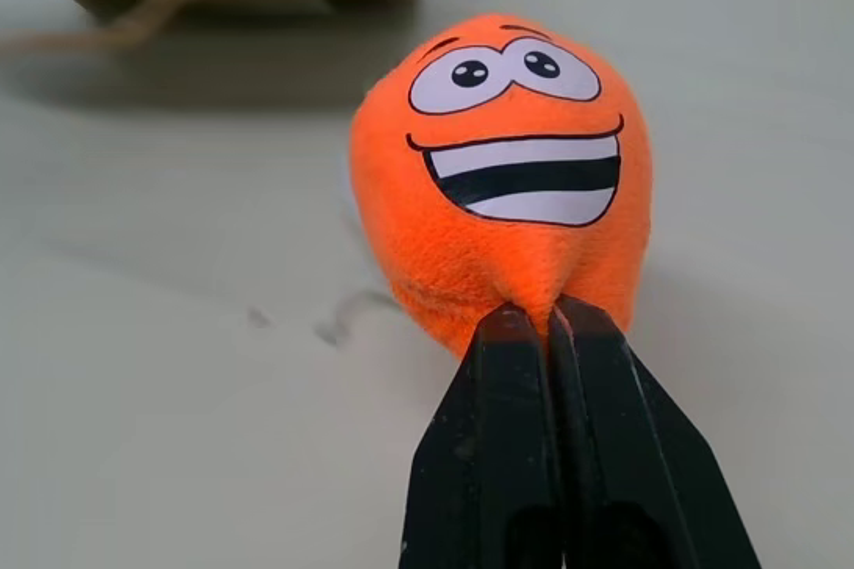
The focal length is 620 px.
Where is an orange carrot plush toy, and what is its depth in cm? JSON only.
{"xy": [502, 163], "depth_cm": 11.1}
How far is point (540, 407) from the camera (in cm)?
6.8
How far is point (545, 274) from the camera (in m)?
0.100
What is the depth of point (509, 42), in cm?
13.0
